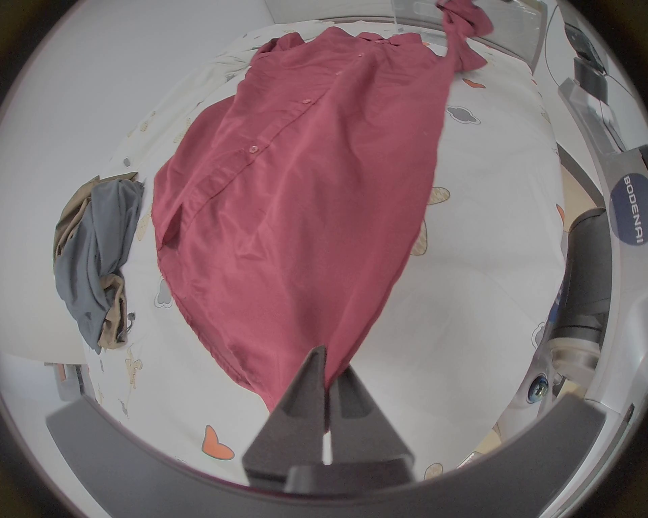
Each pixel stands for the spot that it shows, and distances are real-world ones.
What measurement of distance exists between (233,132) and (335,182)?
18.9 centimetres

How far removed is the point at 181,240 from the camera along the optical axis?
0.539ft

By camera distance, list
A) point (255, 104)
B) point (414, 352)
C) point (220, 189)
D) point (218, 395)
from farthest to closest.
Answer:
point (255, 104)
point (220, 189)
point (218, 395)
point (414, 352)

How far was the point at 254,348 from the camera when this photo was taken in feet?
0.408

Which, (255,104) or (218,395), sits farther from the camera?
(255,104)

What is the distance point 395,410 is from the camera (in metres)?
0.094

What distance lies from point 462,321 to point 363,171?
14.1 centimetres

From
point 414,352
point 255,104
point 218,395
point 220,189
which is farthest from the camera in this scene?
point 255,104

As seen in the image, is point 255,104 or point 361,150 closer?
point 361,150

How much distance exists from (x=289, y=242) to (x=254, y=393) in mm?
130

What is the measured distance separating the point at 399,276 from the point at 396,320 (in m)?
0.031

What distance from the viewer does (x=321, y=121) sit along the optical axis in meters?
0.158

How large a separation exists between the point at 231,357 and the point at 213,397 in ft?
0.186

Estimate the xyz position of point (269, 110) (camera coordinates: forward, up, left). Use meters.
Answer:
(0.206, 0.224, 0.081)

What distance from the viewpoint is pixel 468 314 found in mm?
99

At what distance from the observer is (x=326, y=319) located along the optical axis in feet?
0.389

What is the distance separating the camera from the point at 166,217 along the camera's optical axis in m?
0.191

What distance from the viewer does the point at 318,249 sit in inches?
5.00

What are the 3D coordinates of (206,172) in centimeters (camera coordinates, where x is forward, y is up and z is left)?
(17.6, 10.7, 14.4)

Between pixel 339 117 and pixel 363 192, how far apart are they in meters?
0.100

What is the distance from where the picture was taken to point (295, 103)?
20.1 centimetres

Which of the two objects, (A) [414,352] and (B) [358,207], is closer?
(A) [414,352]

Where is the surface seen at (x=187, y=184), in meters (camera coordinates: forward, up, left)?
(0.190, 0.103, 0.187)
